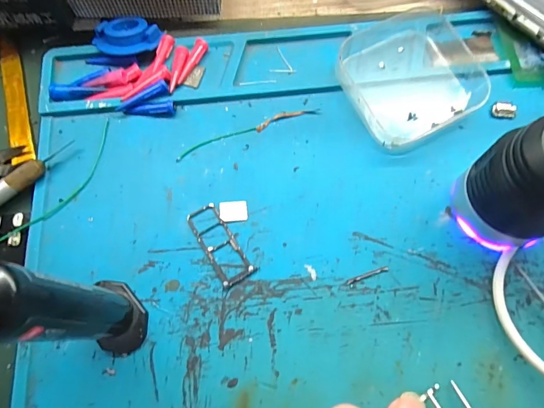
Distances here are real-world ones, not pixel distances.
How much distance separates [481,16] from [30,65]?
0.835ft

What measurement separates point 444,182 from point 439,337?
73mm

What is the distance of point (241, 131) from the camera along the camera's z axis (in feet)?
0.60

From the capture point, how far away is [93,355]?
0.15 meters

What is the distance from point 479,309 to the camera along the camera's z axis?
0.515ft

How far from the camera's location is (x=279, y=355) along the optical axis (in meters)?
0.15

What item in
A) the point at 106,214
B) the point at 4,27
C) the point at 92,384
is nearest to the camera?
the point at 92,384

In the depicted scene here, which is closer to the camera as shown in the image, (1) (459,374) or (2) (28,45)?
(1) (459,374)

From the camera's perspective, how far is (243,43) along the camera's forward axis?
19.7cm

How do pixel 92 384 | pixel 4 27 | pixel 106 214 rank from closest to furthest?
1. pixel 92 384
2. pixel 106 214
3. pixel 4 27

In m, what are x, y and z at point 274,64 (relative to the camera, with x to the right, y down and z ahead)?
(0.001, -0.077, 0.198)

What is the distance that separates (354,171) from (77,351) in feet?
0.48

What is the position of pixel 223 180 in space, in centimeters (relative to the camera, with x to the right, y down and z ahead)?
(-2.4, -1.2, 17.5)

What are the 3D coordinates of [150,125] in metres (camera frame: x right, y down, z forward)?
(-0.062, -0.040, 0.183)

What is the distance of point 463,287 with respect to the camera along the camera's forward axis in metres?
0.16

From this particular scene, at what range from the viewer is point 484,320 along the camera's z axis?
6.12 inches

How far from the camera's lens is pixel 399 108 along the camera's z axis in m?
0.19

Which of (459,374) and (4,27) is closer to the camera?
(459,374)

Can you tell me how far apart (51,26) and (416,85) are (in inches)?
7.73

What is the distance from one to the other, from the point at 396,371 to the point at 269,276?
65mm

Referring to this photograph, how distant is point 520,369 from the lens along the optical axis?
0.15 m

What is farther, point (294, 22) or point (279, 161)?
point (294, 22)

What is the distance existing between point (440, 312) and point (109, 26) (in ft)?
0.70
